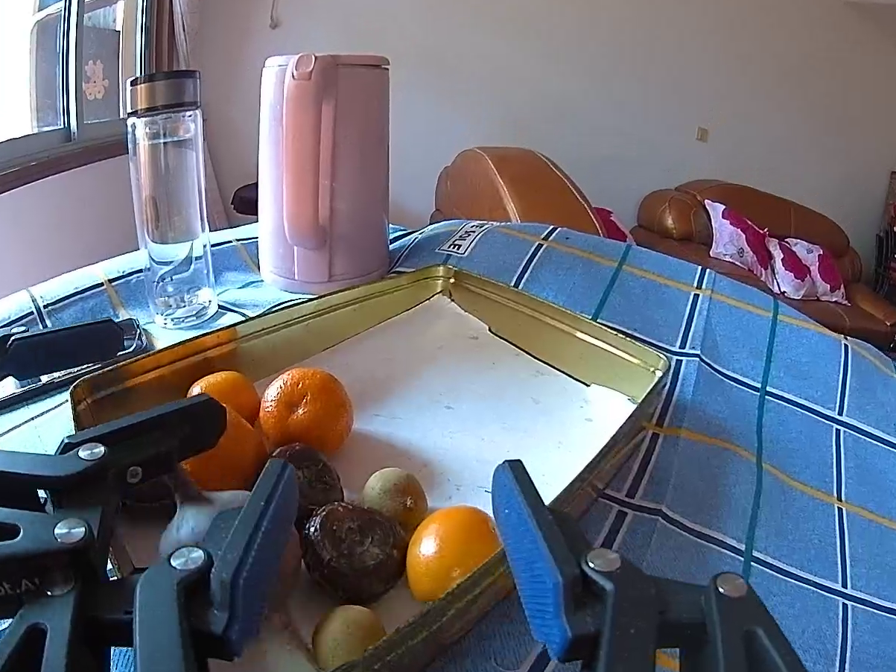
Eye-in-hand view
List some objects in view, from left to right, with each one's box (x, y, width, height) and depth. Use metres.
- clear glass bottle: [127, 70, 90, 258], 0.289 m
- orange fruit: [258, 367, 96, 88], 0.209 m
- pink electric kettle: [258, 54, 132, 240], 0.353 m
- dark brown fruit: [272, 444, 72, 88], 0.180 m
- dark brown fruit: [302, 501, 105, 104], 0.151 m
- small tan fruit: [312, 605, 74, 66], 0.120 m
- small tan fruit: [361, 468, 67, 68], 0.179 m
- orange fruit: [406, 506, 95, 96], 0.147 m
- brown leather sofa: [430, 147, 174, 88], 1.242 m
- pink floral pillow: [594, 206, 39, 36], 1.722 m
- pink floral pillow: [705, 200, 70, 88], 1.747 m

